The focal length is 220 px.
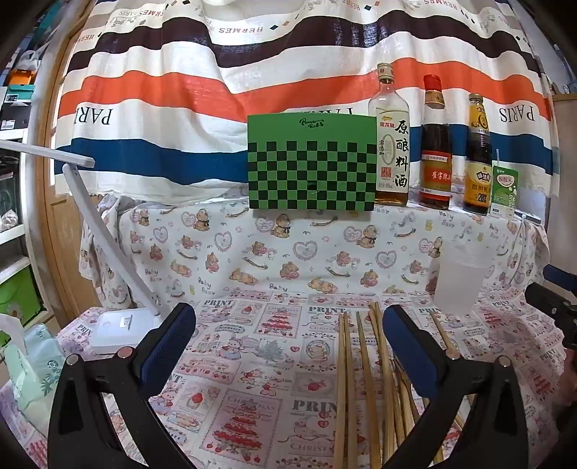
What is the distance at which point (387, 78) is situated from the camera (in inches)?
10.69

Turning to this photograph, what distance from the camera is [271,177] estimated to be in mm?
288

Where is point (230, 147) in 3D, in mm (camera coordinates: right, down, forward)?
(-98, -162, 351)

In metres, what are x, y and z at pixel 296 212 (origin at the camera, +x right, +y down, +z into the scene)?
(0.014, -0.041, 0.322)

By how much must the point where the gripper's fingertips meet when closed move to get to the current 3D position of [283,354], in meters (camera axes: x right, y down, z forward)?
(-0.003, 0.094, 0.098)

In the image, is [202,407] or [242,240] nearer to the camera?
[202,407]

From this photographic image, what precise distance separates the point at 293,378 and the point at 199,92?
42.1 centimetres

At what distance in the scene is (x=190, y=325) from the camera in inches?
3.67

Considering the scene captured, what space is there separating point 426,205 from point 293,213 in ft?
0.797

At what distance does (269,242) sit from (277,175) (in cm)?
10.7

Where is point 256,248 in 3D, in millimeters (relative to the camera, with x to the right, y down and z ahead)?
(-48, 11, 346)

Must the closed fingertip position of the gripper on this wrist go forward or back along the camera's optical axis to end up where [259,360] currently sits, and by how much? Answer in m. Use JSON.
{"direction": "forward", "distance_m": 0.087}

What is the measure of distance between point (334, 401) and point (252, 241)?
0.251 m

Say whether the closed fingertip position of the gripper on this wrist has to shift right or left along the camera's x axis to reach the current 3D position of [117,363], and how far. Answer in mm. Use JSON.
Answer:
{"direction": "left", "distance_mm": 61}

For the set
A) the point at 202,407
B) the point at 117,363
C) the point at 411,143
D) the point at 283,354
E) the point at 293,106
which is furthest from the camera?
the point at 293,106

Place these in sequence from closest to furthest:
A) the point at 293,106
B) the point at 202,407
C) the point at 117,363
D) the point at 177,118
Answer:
the point at 117,363 → the point at 202,407 → the point at 177,118 → the point at 293,106

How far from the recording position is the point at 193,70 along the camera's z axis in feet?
0.851

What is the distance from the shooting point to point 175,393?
6.25 inches

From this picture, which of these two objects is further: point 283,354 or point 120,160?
point 120,160

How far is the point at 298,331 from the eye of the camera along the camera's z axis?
270mm

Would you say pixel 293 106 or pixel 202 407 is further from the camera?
pixel 293 106

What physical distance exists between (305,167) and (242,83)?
0.669 feet

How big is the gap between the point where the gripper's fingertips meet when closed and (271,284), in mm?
238

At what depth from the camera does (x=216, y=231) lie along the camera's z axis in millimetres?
347

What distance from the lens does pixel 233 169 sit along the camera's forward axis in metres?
0.369

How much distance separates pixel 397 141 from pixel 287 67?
217 millimetres

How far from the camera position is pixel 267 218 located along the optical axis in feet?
1.077
